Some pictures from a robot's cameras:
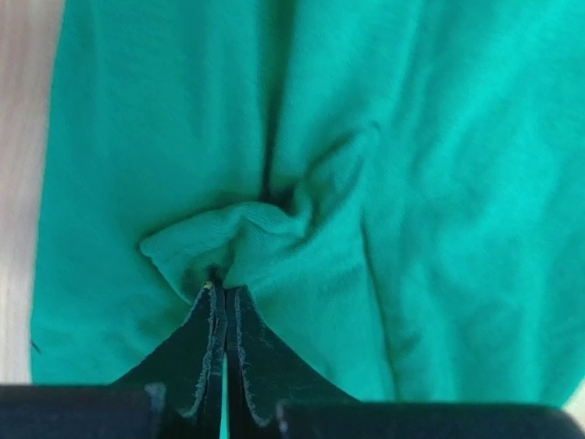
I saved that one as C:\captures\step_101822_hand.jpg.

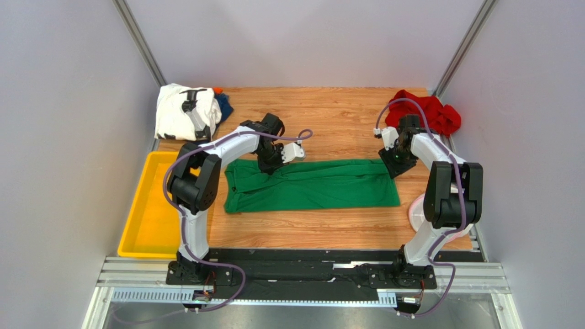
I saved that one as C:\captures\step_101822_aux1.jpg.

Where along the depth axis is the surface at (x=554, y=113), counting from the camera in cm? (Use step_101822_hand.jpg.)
14.6 cm
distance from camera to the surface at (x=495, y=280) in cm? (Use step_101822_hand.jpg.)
16.7 cm
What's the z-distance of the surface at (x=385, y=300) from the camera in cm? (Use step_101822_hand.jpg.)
16.8 cm
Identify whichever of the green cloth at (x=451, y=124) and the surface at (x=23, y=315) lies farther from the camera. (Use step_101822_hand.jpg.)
the surface at (x=23, y=315)
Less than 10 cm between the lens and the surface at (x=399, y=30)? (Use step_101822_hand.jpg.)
no
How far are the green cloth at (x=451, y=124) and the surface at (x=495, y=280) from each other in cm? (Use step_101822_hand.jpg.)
5.6 cm
